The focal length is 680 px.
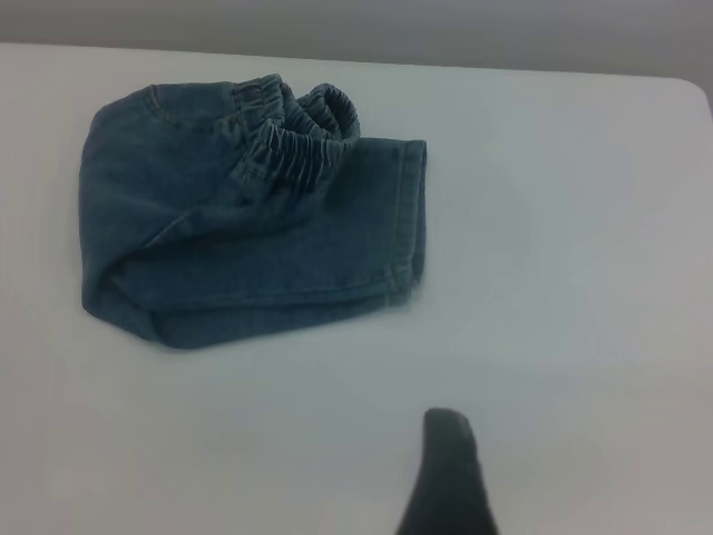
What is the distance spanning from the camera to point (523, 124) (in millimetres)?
689

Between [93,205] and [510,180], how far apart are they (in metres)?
0.374

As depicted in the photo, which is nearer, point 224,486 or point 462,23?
point 224,486

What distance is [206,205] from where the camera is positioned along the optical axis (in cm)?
55.7

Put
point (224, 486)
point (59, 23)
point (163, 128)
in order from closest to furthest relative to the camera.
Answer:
point (224, 486) < point (163, 128) < point (59, 23)

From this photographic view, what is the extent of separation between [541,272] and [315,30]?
1.405 feet

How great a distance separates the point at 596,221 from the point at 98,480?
0.454 meters

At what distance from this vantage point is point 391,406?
0.499 metres

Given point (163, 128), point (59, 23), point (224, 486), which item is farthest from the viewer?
point (59, 23)

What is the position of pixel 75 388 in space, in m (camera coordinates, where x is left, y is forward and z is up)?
(0.208, 0.516, -0.086)

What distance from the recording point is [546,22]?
77.2cm

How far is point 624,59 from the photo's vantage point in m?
0.790

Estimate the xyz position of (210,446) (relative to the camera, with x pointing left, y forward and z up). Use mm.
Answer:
(100, 483, -122)

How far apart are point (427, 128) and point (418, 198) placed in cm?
11.9

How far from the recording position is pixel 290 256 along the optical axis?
0.554 metres

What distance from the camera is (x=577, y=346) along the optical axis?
52.6 centimetres

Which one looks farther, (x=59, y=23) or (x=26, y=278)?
(x=59, y=23)

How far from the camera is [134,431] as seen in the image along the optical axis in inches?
19.39

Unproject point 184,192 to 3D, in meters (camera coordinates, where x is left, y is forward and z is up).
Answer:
(0.140, 0.571, 0.069)

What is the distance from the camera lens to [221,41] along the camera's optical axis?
0.840m

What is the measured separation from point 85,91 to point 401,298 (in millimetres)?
439

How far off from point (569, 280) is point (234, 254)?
0.277 metres

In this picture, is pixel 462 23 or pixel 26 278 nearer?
pixel 26 278
